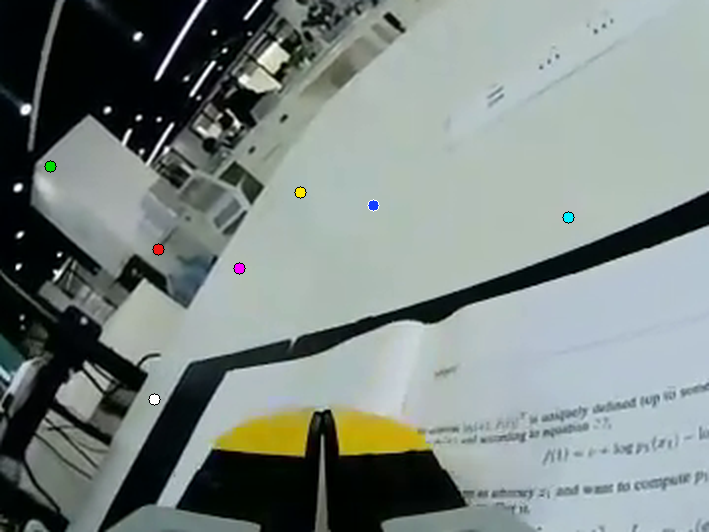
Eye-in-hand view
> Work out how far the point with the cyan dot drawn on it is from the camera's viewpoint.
I'd estimate 0.134 meters.
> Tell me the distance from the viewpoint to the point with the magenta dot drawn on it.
About 0.464 meters from the camera.
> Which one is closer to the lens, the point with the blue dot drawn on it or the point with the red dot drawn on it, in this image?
The nearer one is the point with the blue dot drawn on it.
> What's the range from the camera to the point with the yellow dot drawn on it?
Estimated at 0.493 meters.
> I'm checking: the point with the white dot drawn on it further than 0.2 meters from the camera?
yes
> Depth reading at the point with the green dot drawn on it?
I'd estimate 3.536 meters.
